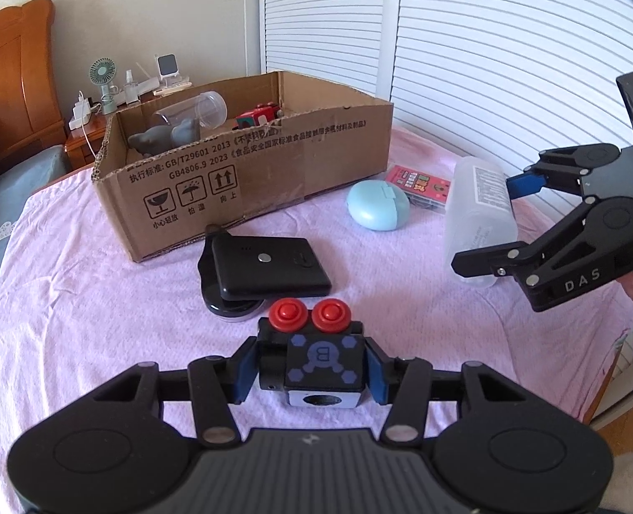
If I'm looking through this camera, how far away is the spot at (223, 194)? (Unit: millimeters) around 216 mm
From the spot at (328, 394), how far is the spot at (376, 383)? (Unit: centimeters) around 2.2 cm
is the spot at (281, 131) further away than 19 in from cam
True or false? false
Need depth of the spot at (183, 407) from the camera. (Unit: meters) around 0.134 m
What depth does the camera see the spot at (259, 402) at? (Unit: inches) around 5.5 in
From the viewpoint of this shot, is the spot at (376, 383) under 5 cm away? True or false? false
